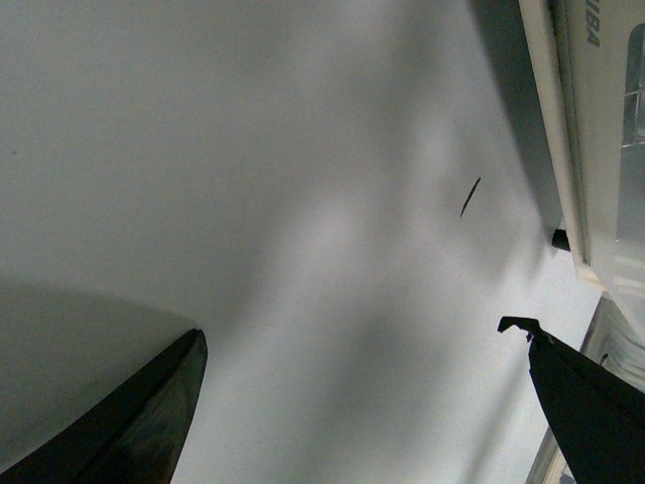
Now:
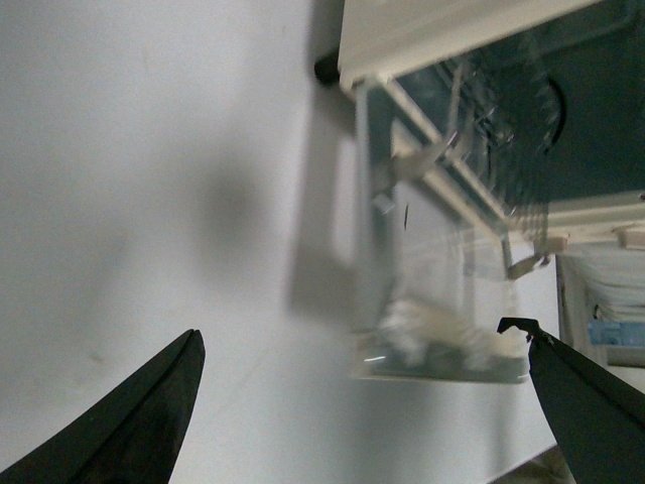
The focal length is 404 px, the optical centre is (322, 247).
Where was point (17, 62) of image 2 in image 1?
out of view
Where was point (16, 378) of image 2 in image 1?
out of view
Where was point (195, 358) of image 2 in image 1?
on the gripper
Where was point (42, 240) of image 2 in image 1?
out of view
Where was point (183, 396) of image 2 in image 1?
on the gripper
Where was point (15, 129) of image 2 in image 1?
out of view
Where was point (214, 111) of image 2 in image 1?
out of view
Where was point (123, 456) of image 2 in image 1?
on the gripper
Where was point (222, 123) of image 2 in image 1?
out of view
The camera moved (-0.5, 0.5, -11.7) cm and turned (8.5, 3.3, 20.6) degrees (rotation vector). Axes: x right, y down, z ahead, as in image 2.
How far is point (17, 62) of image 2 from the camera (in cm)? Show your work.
In image 1: out of view, so can't triangulate
Estimated depth ≈ 12.9 cm
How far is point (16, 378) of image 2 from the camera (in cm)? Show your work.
In image 1: out of view, so can't triangulate
Estimated depth ≈ 12.1 cm
